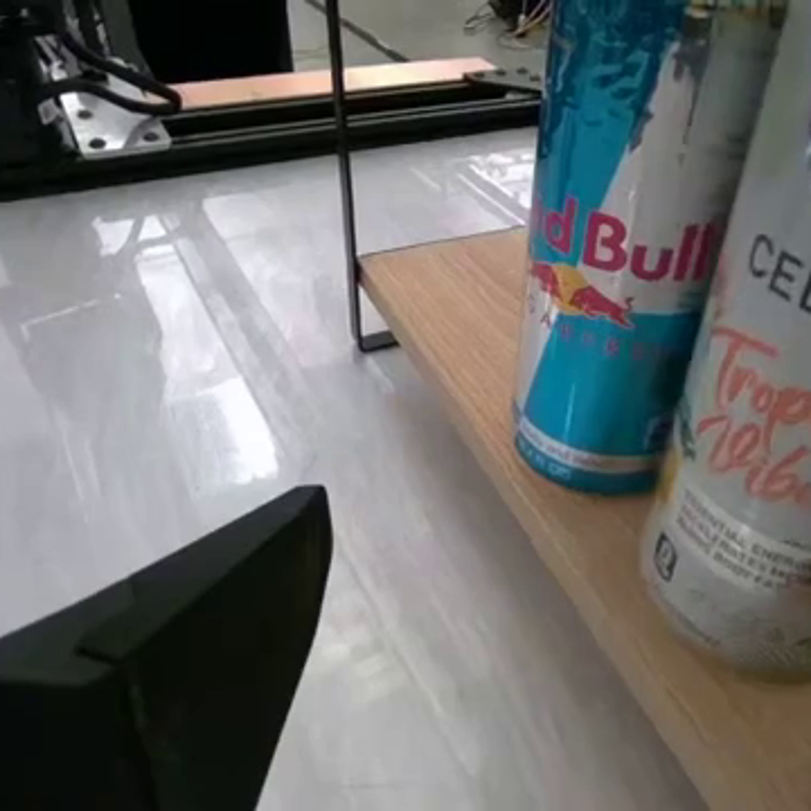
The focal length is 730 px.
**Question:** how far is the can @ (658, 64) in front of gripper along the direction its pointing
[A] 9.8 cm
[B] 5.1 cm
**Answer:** [B] 5.1 cm

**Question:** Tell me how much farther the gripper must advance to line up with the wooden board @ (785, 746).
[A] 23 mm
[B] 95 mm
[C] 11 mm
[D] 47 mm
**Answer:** [A] 23 mm

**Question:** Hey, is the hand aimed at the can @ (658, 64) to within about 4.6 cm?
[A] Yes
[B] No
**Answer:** [B] No

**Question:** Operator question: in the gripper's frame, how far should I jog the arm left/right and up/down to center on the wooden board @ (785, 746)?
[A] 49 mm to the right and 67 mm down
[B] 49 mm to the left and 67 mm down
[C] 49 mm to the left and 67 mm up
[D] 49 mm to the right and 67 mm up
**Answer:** [A] 49 mm to the right and 67 mm down

